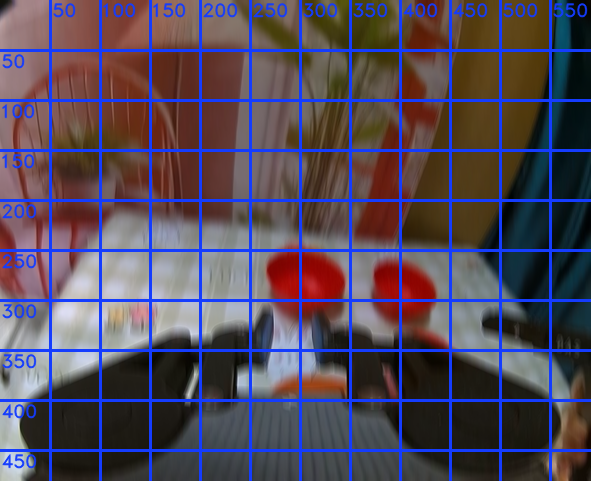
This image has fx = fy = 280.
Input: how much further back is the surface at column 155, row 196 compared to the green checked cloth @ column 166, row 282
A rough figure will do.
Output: 5 inches
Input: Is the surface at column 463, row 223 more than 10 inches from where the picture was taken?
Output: yes
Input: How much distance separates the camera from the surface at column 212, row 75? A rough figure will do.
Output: 15 inches
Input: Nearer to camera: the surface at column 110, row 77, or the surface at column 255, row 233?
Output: the surface at column 110, row 77
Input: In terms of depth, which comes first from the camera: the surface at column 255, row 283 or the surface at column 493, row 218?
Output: the surface at column 255, row 283
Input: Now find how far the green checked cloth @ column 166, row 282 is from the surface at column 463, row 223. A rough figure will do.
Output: 26 inches
